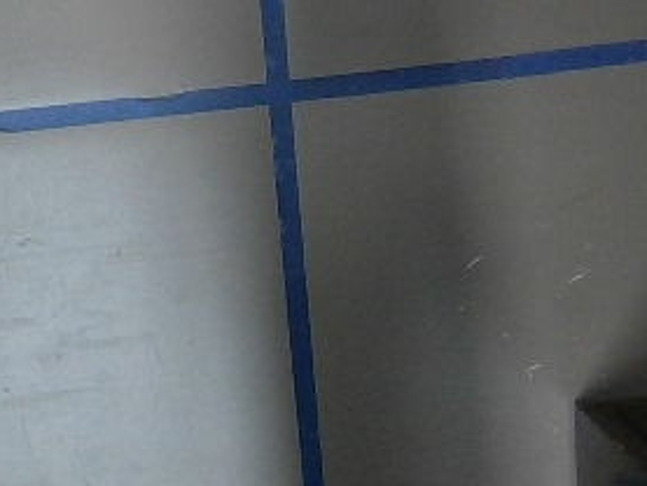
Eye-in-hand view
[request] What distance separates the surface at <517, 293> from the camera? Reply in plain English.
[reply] From the lens, the surface at <517, 293> is about 20 inches away.
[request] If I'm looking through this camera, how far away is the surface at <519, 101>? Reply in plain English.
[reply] Seen from the camera, the surface at <519, 101> lies at a depth of 19 inches.
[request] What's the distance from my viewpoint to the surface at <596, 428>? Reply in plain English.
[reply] The range from the camera to the surface at <596, 428> is 20 inches.
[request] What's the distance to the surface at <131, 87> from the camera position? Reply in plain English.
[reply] The depth of the surface at <131, 87> is 19 inches.
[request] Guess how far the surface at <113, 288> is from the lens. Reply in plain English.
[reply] The surface at <113, 288> appears at a camera distance of 19 inches.
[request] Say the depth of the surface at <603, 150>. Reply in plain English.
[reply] The surface at <603, 150> appears at a camera distance of 20 inches.
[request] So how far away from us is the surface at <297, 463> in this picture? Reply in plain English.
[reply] The camera is separated from the surface at <297, 463> by 20 inches.
